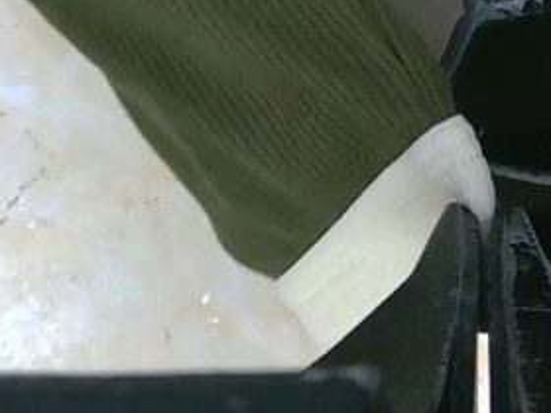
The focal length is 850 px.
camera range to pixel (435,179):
0.15 m.
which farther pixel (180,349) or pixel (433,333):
Pixel (180,349).
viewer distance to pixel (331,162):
0.17 m.
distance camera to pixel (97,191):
0.24 m.
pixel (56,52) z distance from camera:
0.24 m.
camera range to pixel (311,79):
0.17 m.
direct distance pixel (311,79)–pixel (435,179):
0.04 m.
